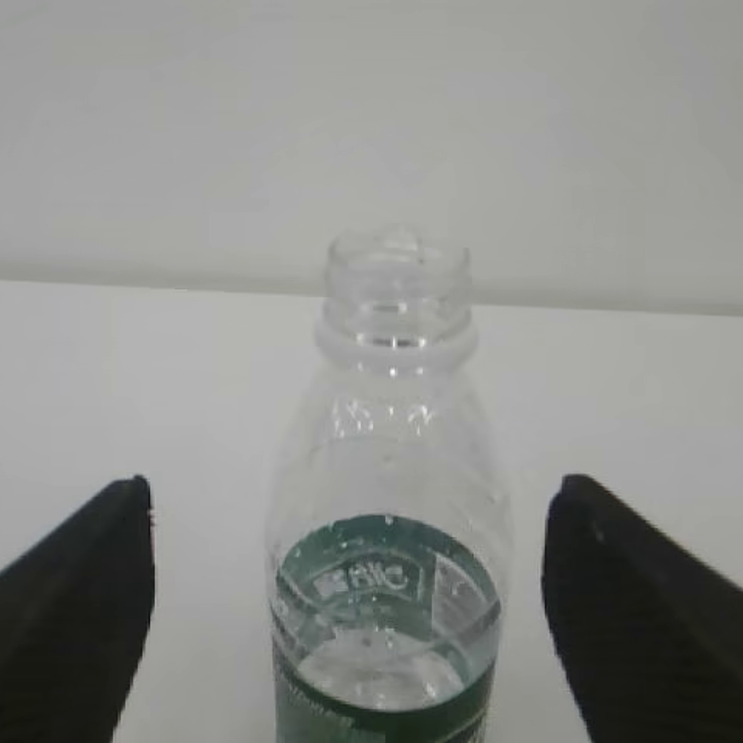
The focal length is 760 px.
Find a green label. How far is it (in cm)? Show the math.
Pixel: (384, 607)
Edge pixels: (274, 629), (497, 629)
Size in the image = 497 - 274 = 223 px
Actual size ~ 5.2 cm
Depth = focal length * actual size / size in the image = 760 * 5.2 / 223 = 17.7 cm
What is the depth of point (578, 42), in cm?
42.0
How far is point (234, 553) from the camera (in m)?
0.311
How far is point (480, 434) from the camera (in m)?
0.378
